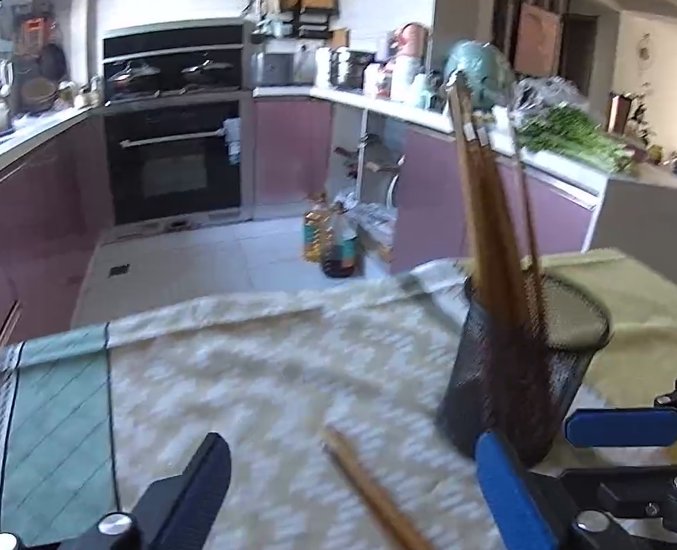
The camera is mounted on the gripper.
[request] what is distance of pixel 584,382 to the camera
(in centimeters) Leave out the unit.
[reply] 29.3
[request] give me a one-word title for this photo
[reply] kitchen
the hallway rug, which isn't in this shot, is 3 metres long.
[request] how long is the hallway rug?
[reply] 3 metres long
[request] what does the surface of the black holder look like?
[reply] it has a fine mesh texture with lots of tiny holes.
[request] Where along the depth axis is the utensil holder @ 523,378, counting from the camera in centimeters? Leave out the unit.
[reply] 19.0
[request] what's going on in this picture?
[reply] a gripper is over a cloth-covered table with a black mesh cup of wooden sticks on it, and there's a kitchen with pinkish-purple cabinets behind.
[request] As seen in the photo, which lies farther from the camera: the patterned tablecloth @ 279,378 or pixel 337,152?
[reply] pixel 337,152
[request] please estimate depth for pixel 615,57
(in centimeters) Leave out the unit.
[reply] 341.4
